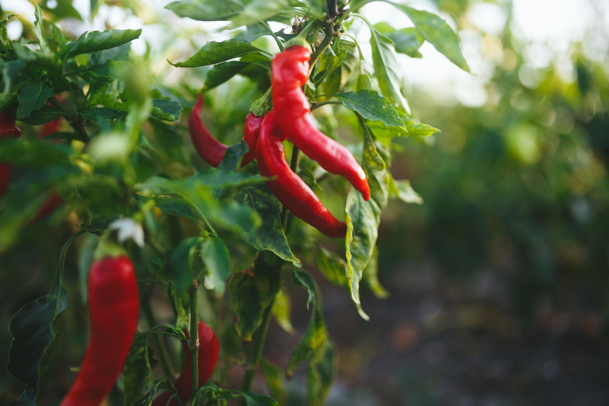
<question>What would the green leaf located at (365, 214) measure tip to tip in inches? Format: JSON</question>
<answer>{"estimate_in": 5.6}</answer>
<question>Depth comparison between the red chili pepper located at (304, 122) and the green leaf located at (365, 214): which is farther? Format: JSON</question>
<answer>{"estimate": "green leaf"}</answer>
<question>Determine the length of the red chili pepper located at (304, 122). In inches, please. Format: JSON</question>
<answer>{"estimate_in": 4.3}</answer>
